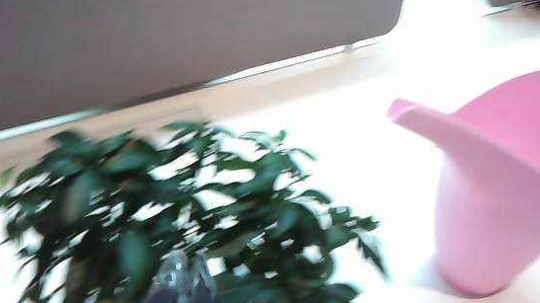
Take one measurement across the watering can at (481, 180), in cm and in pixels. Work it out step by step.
True span ≈ 18.8 cm
Edge pixels: (466, 104), (503, 287)
Span in the image = √((503 - 466)² + (287 - 104)²) = 187 px
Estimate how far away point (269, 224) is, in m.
0.20
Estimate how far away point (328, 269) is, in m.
0.20
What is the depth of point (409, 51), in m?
0.85
